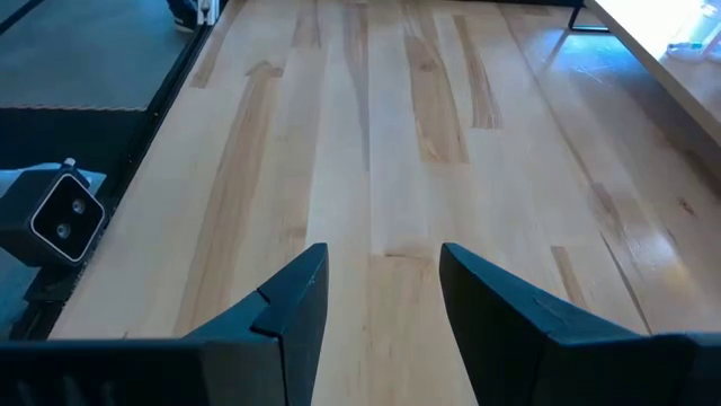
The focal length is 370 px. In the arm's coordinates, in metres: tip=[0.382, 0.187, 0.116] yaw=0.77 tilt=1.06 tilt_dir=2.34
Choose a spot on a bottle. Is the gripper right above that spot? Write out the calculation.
Bottle: at (690, 45)
Going straight down, the gripper lands at: (377, 381)
Error right in the image ≈ 0.309 m
Error up in the image ≈ 0.292 m
Image right, in the arm's axes = (cos(yaw), sin(yaw)) = (cos(0.77), sin(0.77)) = (0.718, 0.696)
Image up, in the arm's axes = (-sin(yaw), cos(yaw)) = (-0.696, 0.718)
Move = error right * image right + error up * image up = 0.309 * (0.718, 0.696) + 0.292 * (-0.696, 0.718) = (0.019, 0.425) m
Goal = tip + move = (0.382, 0.187) + (0.019, 0.425) = (0.401, 0.612) m
Distance to move = sqrt(0.019^2 + 0.425^2) = 0.425 m
Lined up (within 0.02 m)? 0.425 >= 0.02, so no
